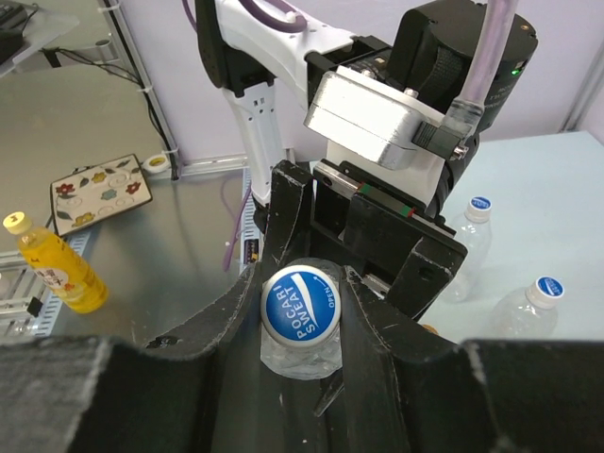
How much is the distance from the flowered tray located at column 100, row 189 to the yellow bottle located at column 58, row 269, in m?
0.355m
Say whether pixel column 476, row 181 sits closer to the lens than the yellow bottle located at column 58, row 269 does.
no
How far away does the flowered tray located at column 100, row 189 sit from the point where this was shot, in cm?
87.6cm
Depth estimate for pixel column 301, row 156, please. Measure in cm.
96.9cm
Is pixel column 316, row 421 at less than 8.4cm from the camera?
yes
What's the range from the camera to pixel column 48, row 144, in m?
1.057m
